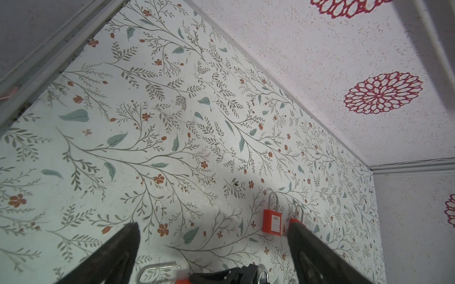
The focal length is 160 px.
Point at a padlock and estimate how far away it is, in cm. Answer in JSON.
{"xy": [272, 217], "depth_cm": 35.4}
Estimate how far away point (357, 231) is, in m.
0.565
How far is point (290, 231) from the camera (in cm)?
9.5
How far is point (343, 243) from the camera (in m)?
0.504
